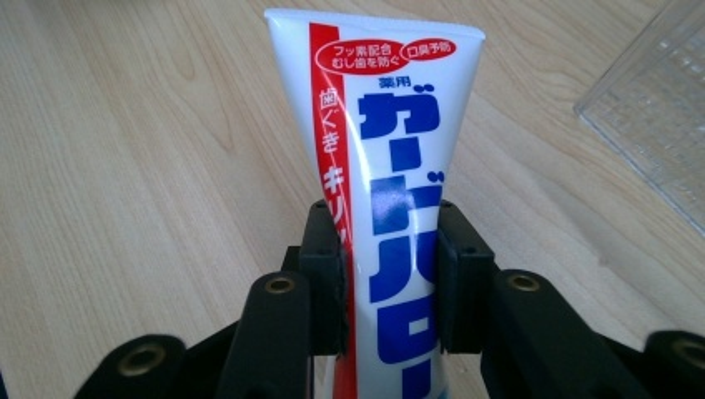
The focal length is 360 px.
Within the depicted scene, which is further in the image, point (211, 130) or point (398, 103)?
point (211, 130)

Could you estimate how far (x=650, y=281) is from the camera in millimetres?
148

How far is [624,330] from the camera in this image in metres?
0.143

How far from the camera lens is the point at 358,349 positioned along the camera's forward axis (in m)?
0.083

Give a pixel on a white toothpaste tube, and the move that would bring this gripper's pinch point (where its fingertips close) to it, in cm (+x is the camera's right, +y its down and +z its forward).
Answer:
[383,167], offset (-0.2, -1.4, -3.3)

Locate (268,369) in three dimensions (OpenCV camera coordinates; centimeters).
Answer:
(-1.1, 2.4, 5.0)

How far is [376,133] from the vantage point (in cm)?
7.9

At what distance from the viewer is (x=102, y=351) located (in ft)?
0.491

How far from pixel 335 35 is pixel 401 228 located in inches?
1.75

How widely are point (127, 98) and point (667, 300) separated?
0.868ft

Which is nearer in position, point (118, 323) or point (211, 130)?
point (118, 323)

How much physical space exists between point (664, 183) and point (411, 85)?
0.471ft

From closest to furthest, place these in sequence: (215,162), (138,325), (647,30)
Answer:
(647,30) → (138,325) → (215,162)

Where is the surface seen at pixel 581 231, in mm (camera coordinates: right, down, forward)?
(99, 14, 155)

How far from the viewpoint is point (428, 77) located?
7.9 centimetres

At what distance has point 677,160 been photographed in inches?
5.60

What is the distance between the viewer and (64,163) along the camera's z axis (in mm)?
177
